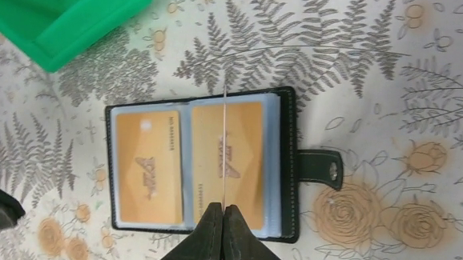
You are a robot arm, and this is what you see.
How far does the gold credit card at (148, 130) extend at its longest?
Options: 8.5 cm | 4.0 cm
8.5 cm
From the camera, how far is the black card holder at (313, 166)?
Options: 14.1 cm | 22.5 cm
22.5 cm
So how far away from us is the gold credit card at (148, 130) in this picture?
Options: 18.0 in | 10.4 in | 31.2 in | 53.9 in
10.4 in
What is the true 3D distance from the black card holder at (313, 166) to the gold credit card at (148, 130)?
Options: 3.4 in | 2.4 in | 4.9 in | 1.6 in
4.9 in
